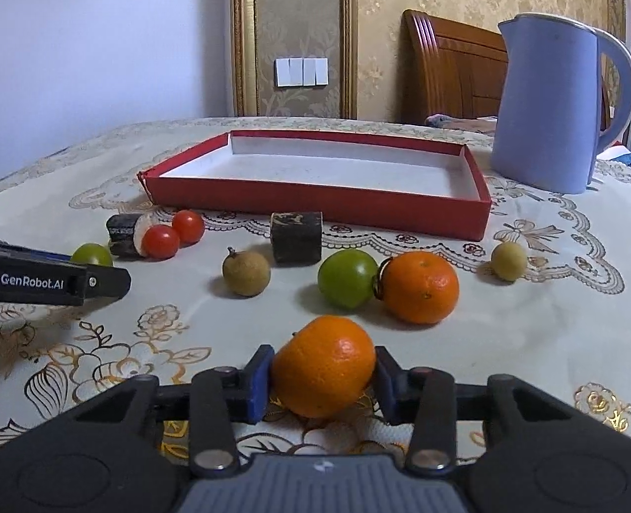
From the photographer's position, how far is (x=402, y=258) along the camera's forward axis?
0.669ft

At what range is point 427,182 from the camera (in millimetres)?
393

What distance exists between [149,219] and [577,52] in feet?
1.686

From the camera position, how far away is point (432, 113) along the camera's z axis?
1.217 metres

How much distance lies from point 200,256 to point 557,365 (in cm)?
24.6

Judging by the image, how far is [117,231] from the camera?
253mm

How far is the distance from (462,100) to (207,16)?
98.3cm

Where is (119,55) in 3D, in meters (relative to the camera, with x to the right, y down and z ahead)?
(-0.590, -0.605, 0.880)

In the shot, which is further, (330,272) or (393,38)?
(393,38)

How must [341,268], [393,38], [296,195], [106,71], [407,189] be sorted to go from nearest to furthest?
1. [341,268]
2. [296,195]
3. [407,189]
4. [106,71]
5. [393,38]

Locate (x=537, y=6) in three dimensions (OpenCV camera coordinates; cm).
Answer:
(117.4, -134.5, 136.7)

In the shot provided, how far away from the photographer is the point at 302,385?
0.114 m

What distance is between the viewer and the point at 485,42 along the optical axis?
1271 mm

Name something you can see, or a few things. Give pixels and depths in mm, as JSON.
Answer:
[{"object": "round orange mandarin", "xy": [324, 365], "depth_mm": 114}]

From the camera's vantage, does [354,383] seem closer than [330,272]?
Yes

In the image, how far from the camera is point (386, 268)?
0.673ft

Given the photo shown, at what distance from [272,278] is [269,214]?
9.9cm

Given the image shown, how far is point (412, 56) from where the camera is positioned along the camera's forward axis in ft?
4.045
